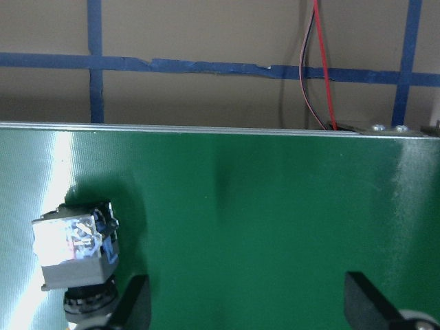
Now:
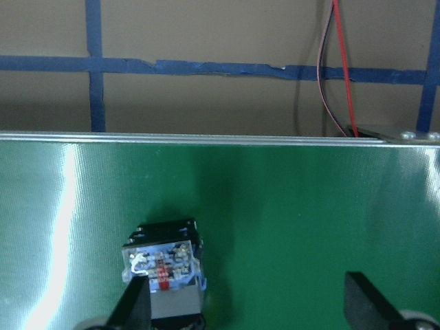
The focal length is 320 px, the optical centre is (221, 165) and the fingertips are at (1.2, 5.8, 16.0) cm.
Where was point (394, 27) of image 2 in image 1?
[370, 32]
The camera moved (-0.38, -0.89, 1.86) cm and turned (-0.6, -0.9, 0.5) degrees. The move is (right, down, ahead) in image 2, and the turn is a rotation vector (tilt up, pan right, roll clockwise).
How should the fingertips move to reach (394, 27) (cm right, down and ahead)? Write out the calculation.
Same point in image 1: (370, 32)
Lens distortion: small
Without the rotation = (370, 32) rotated by (0.6, 0.9, -0.5) degrees = (376, 26)
Parallax in x = 376 − 394 = -18 px
Pixels from centre = 376 − 221 = 155 px
Depth = (focal length × move right − pixels from centre × move ahead) / parallax = (320 × (-0.38) − 155 × 1.86) / (-18) = (-121.6 − 288.3) / (-18) = -409.9 / (-18) = 22.8 cm
Right of the camera = (x − centre x) × depth / focal length = (394 − 221) × 22.8 / 320 = 12.3 cm
Down from the camera = (y − centre y) × depth / focal length = (27 − 165) × 22.8 / 320 = -9.8 cm
Offset = (right, down, depth) − fingertips = (12.3, -9.8, 22.8) − (1.2, 5.8, 16.0) = (11.1, -15.6, 6.8) cm
Would closing now pinch that exact spot? no
